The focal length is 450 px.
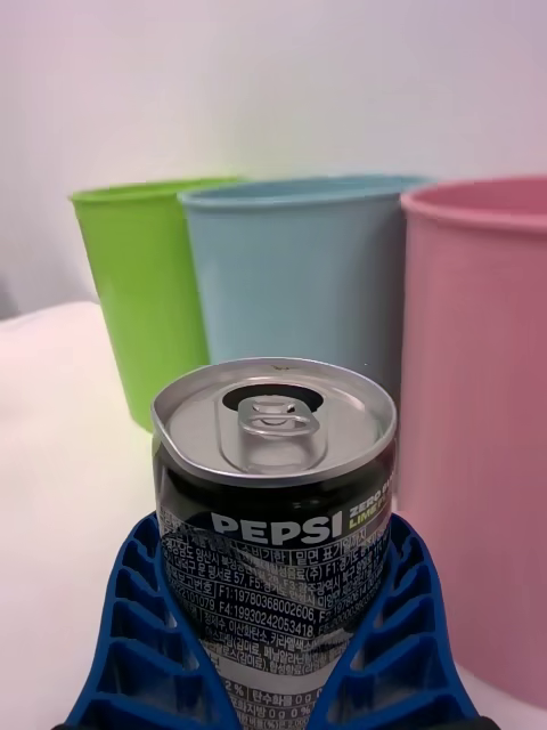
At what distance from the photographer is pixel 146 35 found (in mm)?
485

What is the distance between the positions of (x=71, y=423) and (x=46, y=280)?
0.67 metres

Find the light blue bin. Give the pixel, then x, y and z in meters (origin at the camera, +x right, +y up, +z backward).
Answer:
(296, 274), at (0.015, 0.050, -0.238)

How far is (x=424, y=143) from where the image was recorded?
321 millimetres

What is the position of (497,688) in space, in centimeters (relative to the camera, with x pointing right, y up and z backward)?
(11.3, -15.8, -21.8)

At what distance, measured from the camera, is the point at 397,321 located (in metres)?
0.26

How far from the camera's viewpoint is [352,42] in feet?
1.08

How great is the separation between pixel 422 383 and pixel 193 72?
432 millimetres

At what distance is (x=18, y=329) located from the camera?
0.76 meters

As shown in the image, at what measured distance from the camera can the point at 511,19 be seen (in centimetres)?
26.1

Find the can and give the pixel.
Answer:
[274, 435]

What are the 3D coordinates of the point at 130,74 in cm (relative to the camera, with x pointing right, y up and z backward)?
(-16.5, 35.1, -53.0)

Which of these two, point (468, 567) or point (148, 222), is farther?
point (148, 222)

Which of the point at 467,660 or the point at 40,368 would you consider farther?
the point at 40,368

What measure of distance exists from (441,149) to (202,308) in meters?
0.20

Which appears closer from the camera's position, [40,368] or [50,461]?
[50,461]

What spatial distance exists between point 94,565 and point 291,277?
234 mm

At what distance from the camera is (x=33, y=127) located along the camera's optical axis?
30.03 inches

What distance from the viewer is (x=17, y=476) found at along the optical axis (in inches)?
15.60
